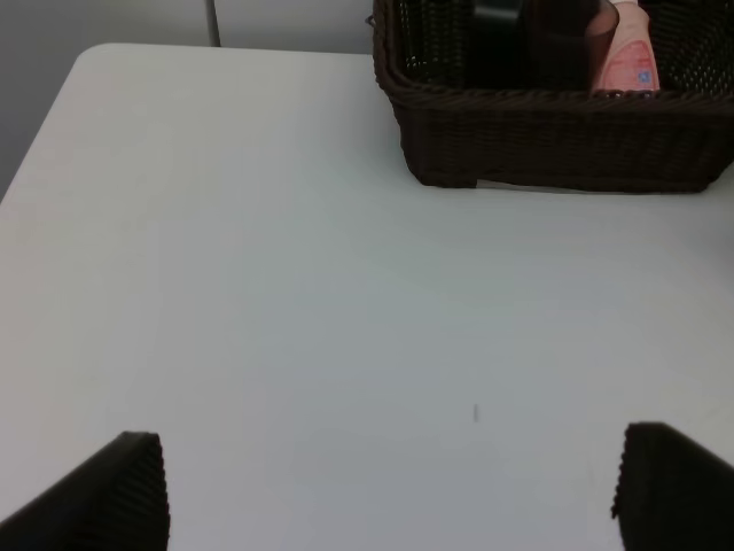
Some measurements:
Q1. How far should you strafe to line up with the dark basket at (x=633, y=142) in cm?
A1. right: 18.0 centimetres

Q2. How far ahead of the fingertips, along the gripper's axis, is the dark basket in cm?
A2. about 38.2 centimetres

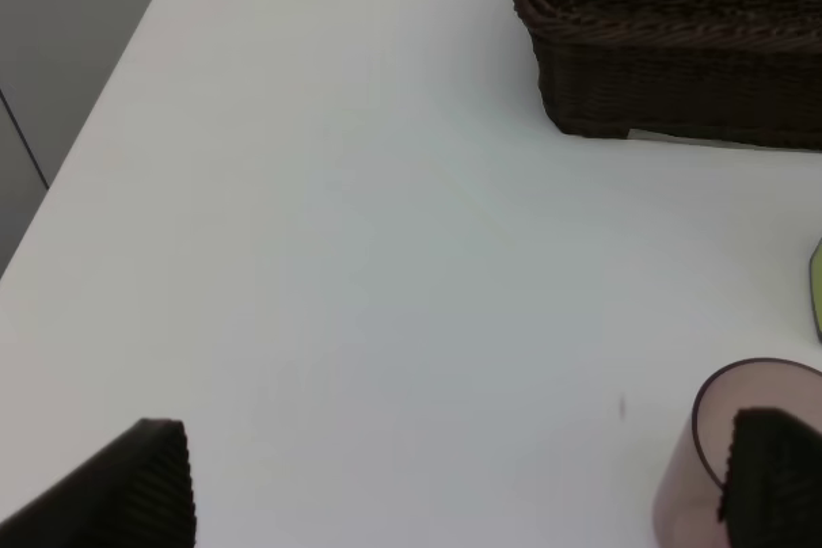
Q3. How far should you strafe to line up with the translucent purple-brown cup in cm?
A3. right: 9.7 centimetres

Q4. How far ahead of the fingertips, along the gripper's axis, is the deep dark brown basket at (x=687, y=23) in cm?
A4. about 35.9 centimetres

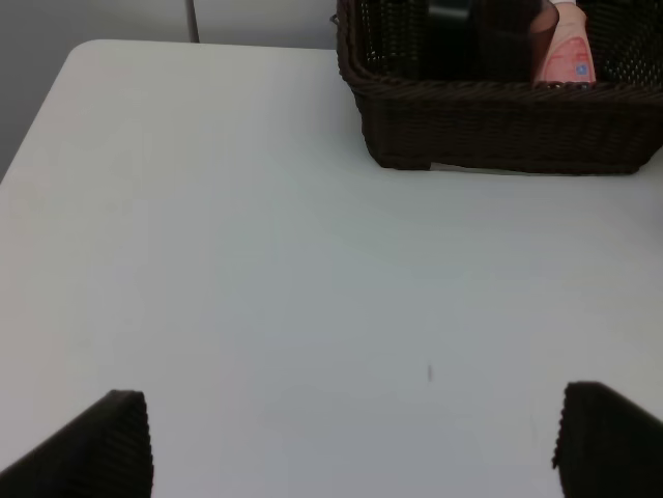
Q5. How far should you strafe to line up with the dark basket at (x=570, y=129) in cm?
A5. right: 17.8 centimetres

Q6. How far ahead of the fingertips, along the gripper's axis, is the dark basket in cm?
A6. about 38.2 centimetres

